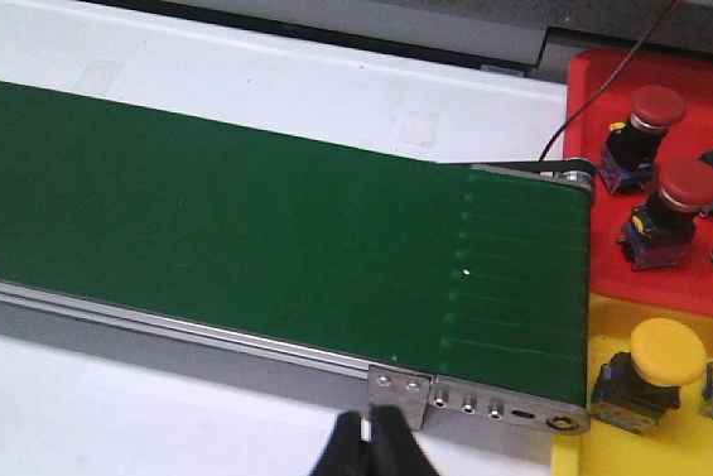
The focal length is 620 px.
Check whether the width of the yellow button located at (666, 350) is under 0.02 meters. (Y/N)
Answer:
N.
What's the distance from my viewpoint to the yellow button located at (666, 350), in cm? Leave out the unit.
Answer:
31.6
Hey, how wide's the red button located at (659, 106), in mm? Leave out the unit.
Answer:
35
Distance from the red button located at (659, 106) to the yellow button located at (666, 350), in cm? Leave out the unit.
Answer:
19.1
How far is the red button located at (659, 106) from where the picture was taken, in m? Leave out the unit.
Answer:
0.421
